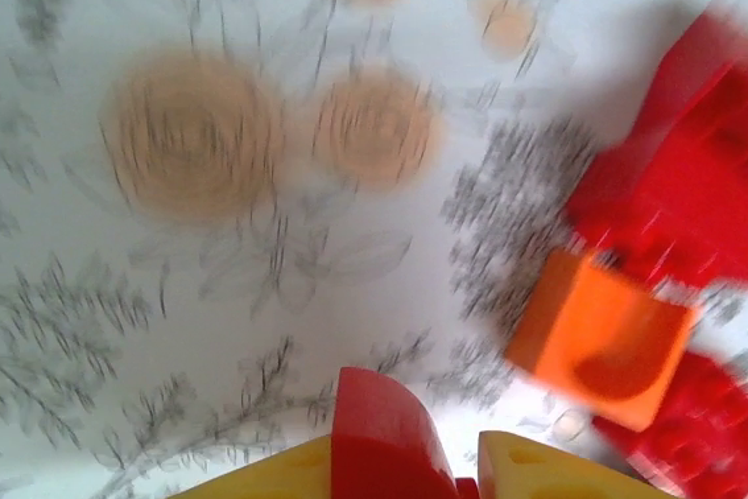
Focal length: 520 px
If the orange lego at pixel (594, 337) were pushed directly away from the red lego at pixel (709, 194), would it move to the right or left in the image?

left

If the image were rotated 180 degrees, which side would the red lego at pixel (709, 194) be on, right or left?

left

Does the orange lego at pixel (594, 337) come before or after the image centre in a right-to-left scan?

before

